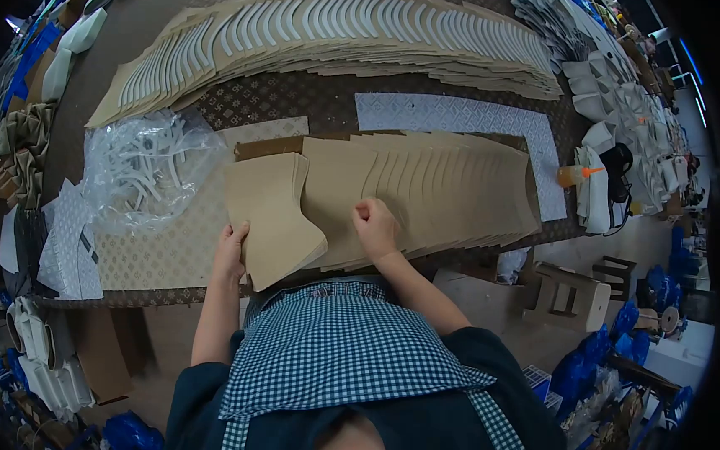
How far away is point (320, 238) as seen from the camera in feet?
1.443

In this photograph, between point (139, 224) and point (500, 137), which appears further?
point (500, 137)

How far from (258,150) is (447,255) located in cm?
50.8

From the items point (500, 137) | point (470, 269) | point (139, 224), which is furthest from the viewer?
point (470, 269)

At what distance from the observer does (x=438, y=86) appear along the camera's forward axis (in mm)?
608

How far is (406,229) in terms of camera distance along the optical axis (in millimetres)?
566

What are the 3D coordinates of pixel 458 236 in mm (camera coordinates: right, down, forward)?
(235, 26, 579)

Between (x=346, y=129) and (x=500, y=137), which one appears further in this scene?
(x=500, y=137)

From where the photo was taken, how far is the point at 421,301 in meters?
0.416

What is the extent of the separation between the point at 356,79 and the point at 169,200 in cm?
55.3

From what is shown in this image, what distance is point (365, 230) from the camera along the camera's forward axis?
0.463 metres

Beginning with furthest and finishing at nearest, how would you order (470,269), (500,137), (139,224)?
(470,269)
(500,137)
(139,224)

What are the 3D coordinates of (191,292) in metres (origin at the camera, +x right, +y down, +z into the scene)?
(-0.401, 0.162, 0.502)

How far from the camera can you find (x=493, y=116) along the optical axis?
632 millimetres

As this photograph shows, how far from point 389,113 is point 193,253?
57.7 centimetres

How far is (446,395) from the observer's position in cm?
17.4

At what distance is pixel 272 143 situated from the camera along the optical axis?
1.754 ft

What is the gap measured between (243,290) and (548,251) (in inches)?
74.70

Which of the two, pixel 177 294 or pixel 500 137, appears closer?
pixel 177 294

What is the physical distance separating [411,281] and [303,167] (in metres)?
0.321

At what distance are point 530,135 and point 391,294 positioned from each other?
0.673m

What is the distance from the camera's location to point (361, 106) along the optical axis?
57.1cm

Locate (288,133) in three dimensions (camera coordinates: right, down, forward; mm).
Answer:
(-161, -213, 550)
